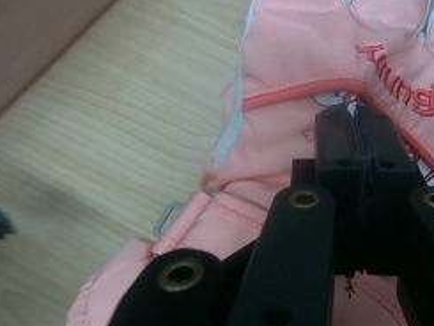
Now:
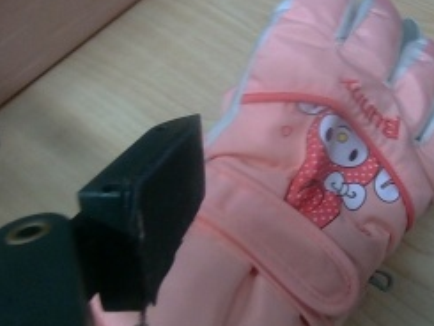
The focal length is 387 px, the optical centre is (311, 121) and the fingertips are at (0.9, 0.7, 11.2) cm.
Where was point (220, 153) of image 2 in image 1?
[232, 179]
